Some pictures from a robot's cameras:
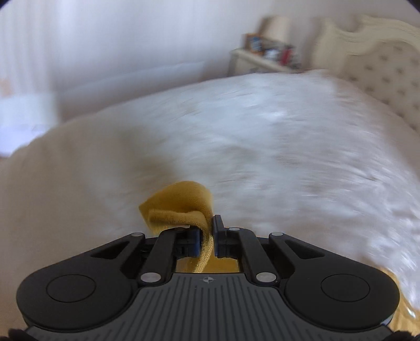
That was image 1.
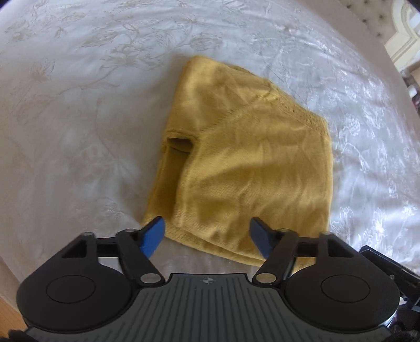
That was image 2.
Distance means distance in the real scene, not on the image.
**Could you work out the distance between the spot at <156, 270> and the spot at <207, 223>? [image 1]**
6.1cm

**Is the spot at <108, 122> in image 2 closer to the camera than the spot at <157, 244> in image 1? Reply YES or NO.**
NO

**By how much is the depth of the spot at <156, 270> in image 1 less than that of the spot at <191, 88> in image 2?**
15.5cm

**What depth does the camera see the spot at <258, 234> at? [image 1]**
24.7cm

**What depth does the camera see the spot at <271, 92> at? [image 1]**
53.5cm

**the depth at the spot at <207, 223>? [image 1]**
12.3cm

